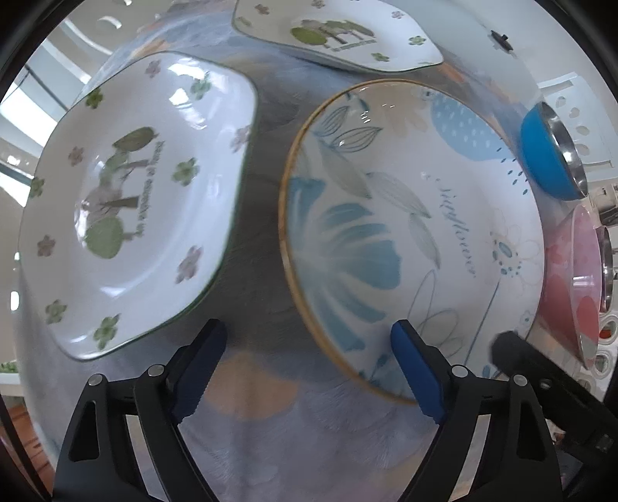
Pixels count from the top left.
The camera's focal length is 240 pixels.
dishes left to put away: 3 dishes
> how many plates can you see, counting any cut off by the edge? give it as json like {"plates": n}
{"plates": 3}
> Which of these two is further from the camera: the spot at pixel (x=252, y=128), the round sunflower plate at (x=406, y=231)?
The round sunflower plate at (x=406, y=231)
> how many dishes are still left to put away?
3 dishes
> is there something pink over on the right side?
yes, there is
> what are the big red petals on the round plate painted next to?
the big petals on the round plate are blue, not red, and they're next to some leaves.
